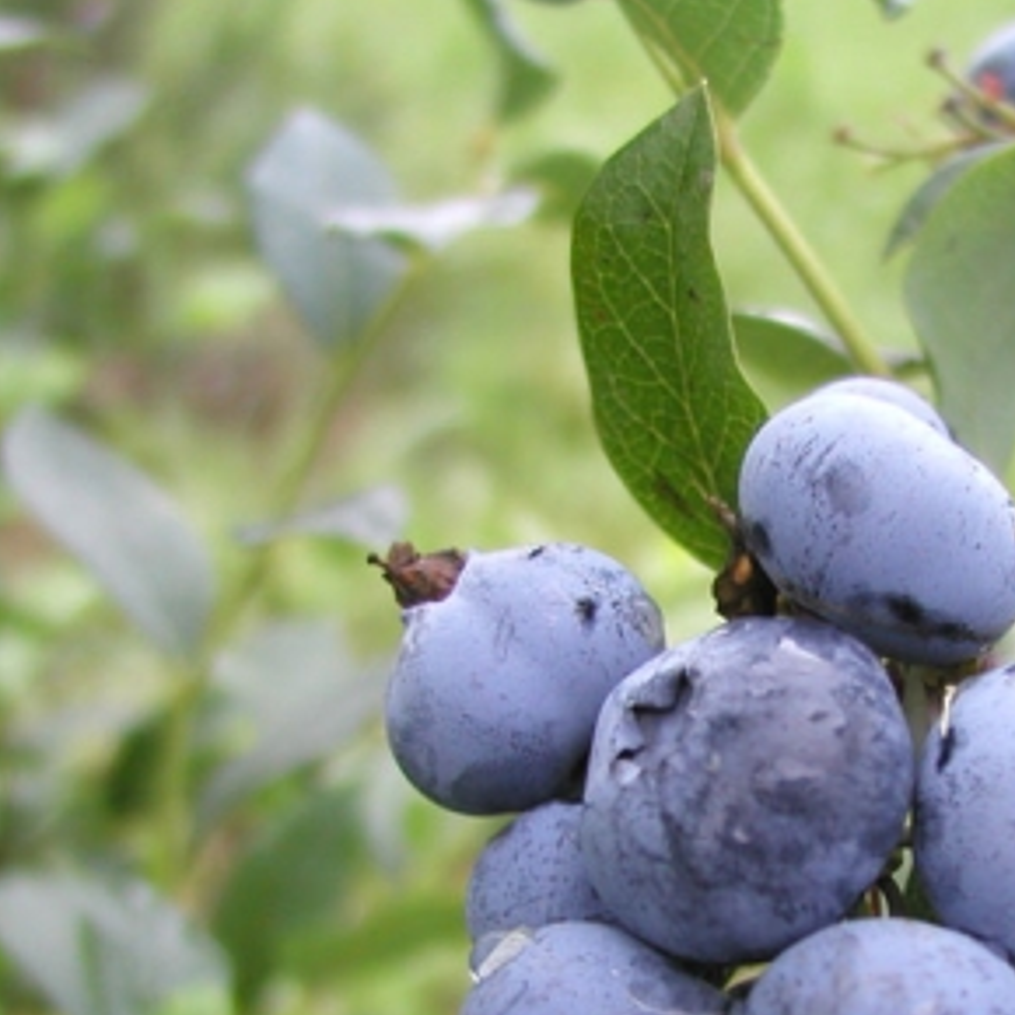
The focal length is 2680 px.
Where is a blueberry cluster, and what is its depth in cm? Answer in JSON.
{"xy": [806, 866], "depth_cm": 12.1}
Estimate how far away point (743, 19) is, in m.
0.16
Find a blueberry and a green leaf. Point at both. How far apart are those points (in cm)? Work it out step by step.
Blueberry: pixel (747, 789), depth ≈ 12.0 cm
Green leaf: pixel (663, 330), depth ≈ 13.5 cm
Offset in the image plane ≈ 2.4 cm
Depth offset = 13.5 - 12.0 = 1.5 cm
Straight-line distance = sqrt(offset in the image plane^2 + depth offset^2) = sqrt(2.4^2 + 1.5^2) = 2.8 cm
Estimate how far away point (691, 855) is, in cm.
12.0
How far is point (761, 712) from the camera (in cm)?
12.1
